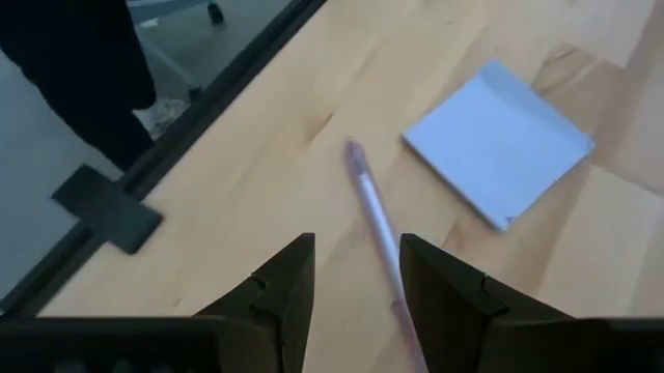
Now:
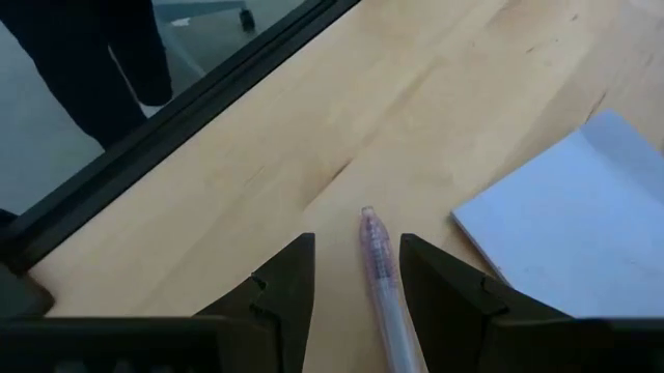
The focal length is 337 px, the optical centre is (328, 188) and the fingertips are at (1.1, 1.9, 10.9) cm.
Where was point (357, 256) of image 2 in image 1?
[346, 172]
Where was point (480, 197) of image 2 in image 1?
[423, 122]
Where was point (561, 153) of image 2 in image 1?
[468, 91]
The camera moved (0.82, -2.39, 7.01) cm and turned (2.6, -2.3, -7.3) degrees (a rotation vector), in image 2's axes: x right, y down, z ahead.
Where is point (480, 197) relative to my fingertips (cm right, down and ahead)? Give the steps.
Same point in image 1: (423, 122)
Lens distortion: small
Corrected for the turn = (423, 122) rotated by (-2.6, 2.3, 7.3) degrees = (444, 150)
Disparity in y = 150 - 197 = -47 px
Pixels from centre = 150 - 188 = -38 px
Depth = (focal length × move down - pixels from centre × move ahead) / disparity = (337 × (-2.39) - (-38) × 7.01) / (-47) = (-805.43 - (-266.38)) / (-47) = -539.05 / (-47) = 11.5 cm
Right of the camera = (x - centre x) × depth / focal length = (480 - 328) × 11.5 / 337 = 5.2 cm
Down from the camera = (y - centre y) × depth / focal length = (197 - 188) × 11.5 / 337 = 0.3 cm
From the fingertips = (right, down, depth) - fingertips = (5.2, 0.3, 11.5) - (1.1, 1.9, 10.9) = (4.1, -1.6, 0.6) cm
Between the fingers? maybe
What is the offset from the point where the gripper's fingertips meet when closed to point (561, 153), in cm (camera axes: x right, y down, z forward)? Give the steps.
Same point in image 1: (468, 91)
Lens distortion: small
Corrected for the turn = (468, 91) rotated by (-2.6, 2.3, 7.3) degrees = (493, 125)
Disparity in x = 493 - 561 = -68 px
Pixels from centre = 493 - 328 = 165 px
Depth = (focal length × move right - pixels from centre × move ahead) / disparity = (337 × 0.82 - 165 × 7.01) / (-68) = (276.34 - 1156.65) / (-68) = -880.31 / (-68) = 12.9 cm
Right of the camera = (x - centre x) × depth / focal length = (561 - 328) × 12.9 / 337 = 8.9 cm
Down from the camera = (y - centre y) × depth / focal length = (153 - 188) × 12.9 / 337 = -1.3 cm
From the fingertips = (right, down, depth) - fingertips = (8.9, -1.3, 12.9) - (1.1, 1.9, 10.9) = (7.8, -3.2, 2.0) cm
Between the fingers? no
